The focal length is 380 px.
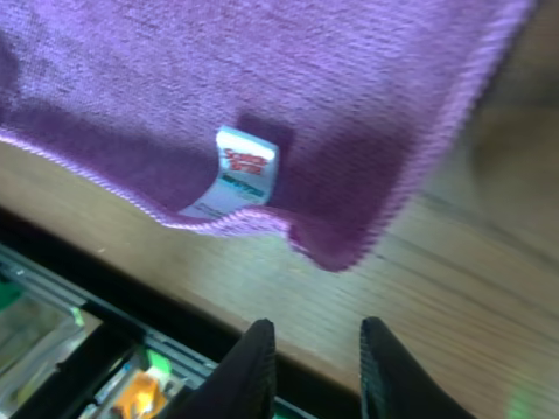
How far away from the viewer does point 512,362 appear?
0.141 metres

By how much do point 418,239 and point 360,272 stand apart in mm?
31

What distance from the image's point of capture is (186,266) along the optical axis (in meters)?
0.206

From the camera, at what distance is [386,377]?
63mm

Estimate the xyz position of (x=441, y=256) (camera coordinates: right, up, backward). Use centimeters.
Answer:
(5.6, -1.6, -12.6)

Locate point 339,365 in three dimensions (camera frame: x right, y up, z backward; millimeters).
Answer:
(32, -83, -199)

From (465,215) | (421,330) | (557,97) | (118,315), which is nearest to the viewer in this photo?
(557,97)

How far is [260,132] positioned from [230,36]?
2.9 centimetres

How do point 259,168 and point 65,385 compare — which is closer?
point 259,168

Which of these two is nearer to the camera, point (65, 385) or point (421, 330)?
point (421, 330)

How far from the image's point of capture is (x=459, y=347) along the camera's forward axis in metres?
0.149

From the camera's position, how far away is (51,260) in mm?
251

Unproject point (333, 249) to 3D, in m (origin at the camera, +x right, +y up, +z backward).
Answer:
(0.016, -0.011, -0.107)

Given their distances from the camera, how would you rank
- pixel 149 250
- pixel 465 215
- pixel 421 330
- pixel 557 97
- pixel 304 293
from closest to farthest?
pixel 557 97, pixel 465 215, pixel 421 330, pixel 304 293, pixel 149 250

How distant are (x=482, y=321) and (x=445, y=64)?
0.323ft

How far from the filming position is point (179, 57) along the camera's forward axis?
0.121m

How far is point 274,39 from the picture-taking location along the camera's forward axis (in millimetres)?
101

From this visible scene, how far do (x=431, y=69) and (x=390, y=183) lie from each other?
0.101 feet

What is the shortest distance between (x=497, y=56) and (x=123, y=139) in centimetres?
12.4

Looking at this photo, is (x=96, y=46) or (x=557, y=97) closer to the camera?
(x=557, y=97)

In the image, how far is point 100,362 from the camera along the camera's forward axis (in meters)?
0.237

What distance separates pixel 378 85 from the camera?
9.6 cm
